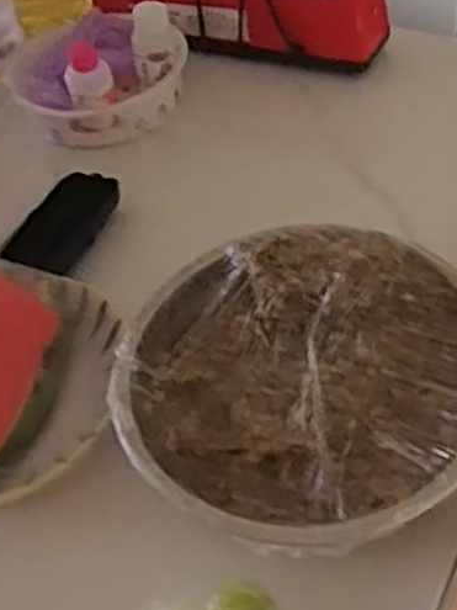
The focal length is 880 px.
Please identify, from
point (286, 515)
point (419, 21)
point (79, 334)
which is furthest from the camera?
point (419, 21)

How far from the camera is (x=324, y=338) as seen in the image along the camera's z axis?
1.682 ft

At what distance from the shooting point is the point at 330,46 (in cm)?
74.7

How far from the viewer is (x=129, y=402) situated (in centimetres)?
50.1

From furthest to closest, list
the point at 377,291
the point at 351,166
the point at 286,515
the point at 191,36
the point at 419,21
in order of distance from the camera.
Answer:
the point at 419,21, the point at 191,36, the point at 351,166, the point at 377,291, the point at 286,515

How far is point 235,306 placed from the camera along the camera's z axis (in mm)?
531

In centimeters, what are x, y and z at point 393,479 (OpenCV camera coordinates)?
(8.7, 9.1, 46.9)

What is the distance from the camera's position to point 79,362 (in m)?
0.59

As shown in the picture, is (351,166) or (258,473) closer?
(258,473)

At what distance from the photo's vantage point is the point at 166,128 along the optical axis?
0.76 metres

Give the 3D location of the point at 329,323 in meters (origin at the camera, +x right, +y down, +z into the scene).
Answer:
(0.059, 0.010, 0.514)

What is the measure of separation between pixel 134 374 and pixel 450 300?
0.19m

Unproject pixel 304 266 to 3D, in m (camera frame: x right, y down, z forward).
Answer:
(0.046, -0.023, 0.522)

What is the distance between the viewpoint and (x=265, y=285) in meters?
0.52

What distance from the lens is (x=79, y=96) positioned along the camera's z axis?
2.370 ft

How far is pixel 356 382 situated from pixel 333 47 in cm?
36.4

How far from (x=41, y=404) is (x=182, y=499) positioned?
15.6 cm

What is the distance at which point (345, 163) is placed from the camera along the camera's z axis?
705 mm

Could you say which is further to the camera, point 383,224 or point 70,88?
point 70,88

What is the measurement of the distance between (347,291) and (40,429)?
0.699 ft

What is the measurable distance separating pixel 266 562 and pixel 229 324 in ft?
0.44

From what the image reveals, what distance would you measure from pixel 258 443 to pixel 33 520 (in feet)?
0.46
